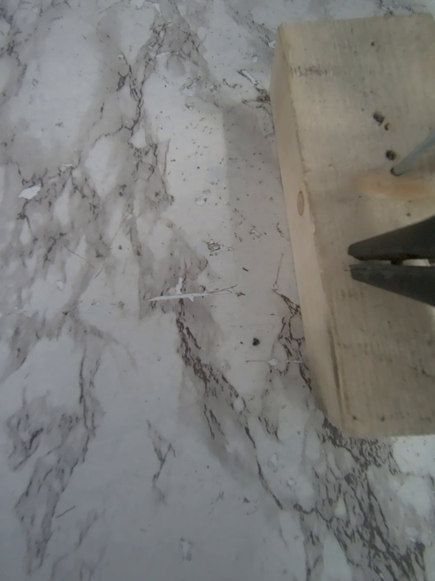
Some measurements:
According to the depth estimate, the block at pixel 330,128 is 90 millimeters from the camera.
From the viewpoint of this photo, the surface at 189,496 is 106 millimeters away.
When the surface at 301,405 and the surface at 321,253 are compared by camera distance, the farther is the surface at 301,405.
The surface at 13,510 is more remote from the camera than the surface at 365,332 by 25 millimeters.
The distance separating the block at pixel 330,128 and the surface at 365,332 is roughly 78 millimeters.
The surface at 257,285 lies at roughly 119 millimeters from the camera.
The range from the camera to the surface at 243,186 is 126 millimeters.
